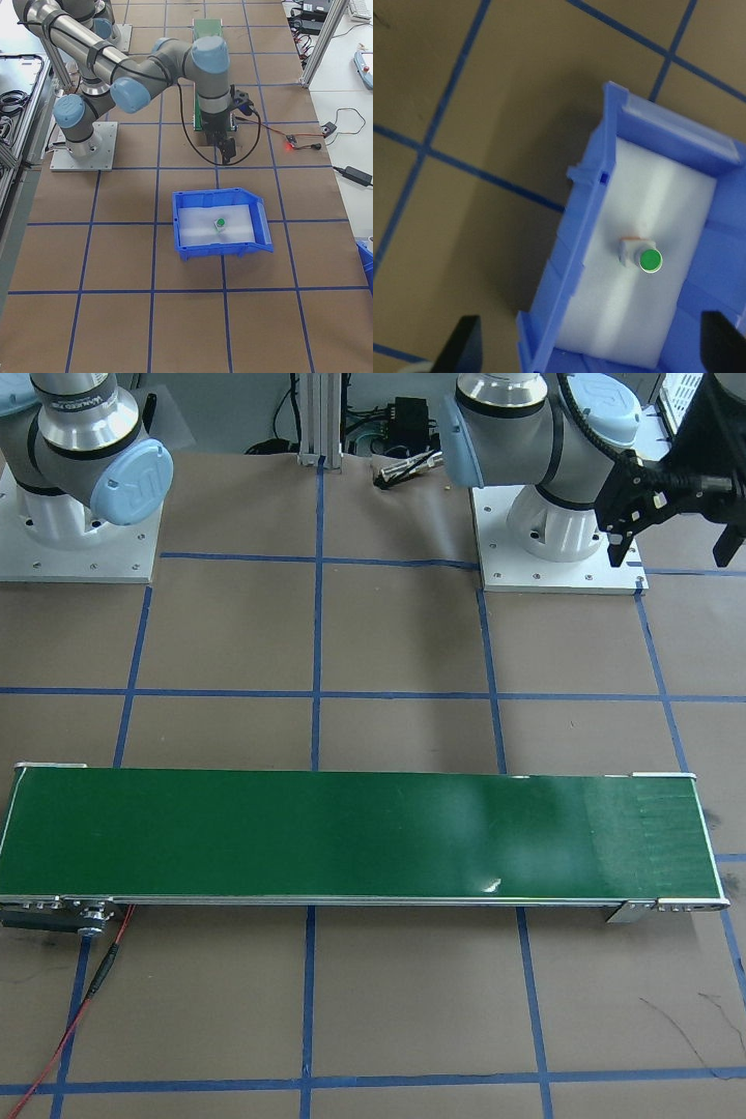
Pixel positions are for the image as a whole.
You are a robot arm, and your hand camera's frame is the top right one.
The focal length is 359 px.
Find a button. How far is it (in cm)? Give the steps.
Location: (644, 258)
Edges: (650, 248), (650, 273)
Size in pixels = 273 - 248 = 25 px
Physical size ~ 3.0 cm
Distance from the camera = focal length * physical size / size in pixels = 359 * 3.0 / 25 = 43.1 cm
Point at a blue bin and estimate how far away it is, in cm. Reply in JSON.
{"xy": [583, 233], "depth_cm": 33.3}
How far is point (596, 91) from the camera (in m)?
0.459
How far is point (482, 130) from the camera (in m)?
0.436
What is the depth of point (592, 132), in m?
0.462
